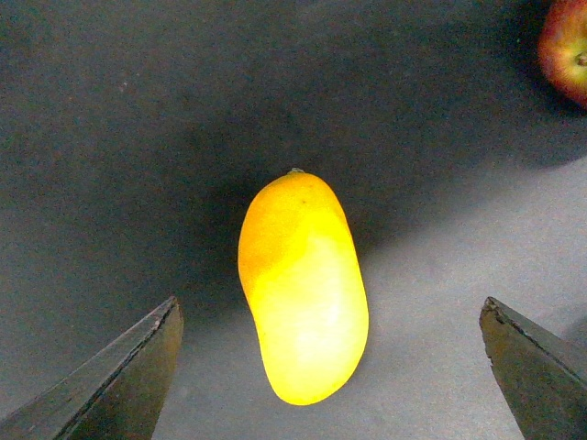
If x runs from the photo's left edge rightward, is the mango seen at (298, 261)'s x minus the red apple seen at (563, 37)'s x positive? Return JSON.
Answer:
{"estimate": "no"}
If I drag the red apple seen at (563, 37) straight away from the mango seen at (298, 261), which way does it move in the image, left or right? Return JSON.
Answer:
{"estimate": "right"}
